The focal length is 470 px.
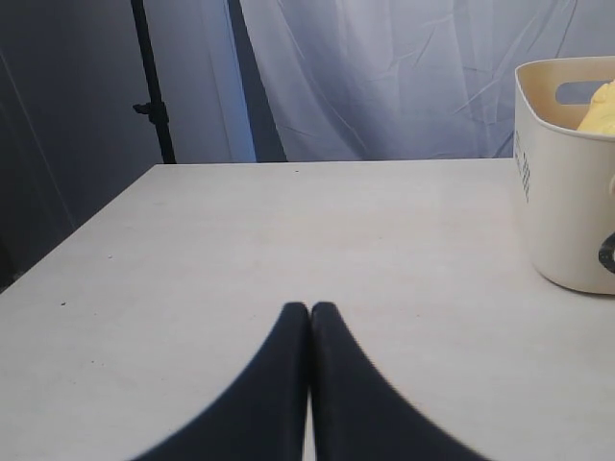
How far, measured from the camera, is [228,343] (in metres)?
0.394

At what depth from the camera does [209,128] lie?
1.170 meters

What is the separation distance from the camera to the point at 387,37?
0.771 meters

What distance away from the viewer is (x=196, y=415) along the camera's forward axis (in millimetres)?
334

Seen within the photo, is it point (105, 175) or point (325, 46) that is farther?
point (105, 175)

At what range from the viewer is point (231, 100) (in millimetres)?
1090

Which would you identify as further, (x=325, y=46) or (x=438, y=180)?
(x=325, y=46)

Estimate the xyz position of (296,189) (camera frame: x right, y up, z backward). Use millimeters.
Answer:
(-13, 26, -638)

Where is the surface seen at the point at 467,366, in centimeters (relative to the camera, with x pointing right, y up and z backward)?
(11.7, -11.4, -34.6)

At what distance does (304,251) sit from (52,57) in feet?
3.344

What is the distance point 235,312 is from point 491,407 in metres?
0.220

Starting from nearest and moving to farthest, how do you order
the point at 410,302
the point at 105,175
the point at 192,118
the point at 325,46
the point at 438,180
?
the point at 410,302 → the point at 438,180 → the point at 325,46 → the point at 192,118 → the point at 105,175

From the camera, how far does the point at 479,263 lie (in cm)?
45.2

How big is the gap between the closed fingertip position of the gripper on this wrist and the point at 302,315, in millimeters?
15

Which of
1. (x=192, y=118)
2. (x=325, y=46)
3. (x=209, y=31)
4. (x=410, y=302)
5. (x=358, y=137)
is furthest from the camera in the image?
(x=192, y=118)

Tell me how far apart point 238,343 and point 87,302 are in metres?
0.175

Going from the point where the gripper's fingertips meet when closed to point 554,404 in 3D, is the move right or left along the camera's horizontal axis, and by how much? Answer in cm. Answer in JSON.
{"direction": "right", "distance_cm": 16.0}

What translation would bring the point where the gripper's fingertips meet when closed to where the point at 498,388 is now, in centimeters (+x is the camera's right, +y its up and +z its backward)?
(13.0, -9.1, -20.8)

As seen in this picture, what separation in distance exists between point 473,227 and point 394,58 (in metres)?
0.387

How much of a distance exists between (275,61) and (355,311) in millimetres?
636

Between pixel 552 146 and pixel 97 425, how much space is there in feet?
1.282

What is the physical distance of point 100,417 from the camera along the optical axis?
342mm

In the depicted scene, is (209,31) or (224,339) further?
(209,31)

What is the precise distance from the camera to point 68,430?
0.334 m

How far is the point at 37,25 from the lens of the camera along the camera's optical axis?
45.28 inches

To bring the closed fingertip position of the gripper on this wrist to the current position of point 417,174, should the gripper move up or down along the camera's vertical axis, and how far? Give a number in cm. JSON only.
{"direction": "up", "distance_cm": 7.9}

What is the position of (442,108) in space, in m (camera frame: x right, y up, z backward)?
(0.231, 0.171, -0.804)
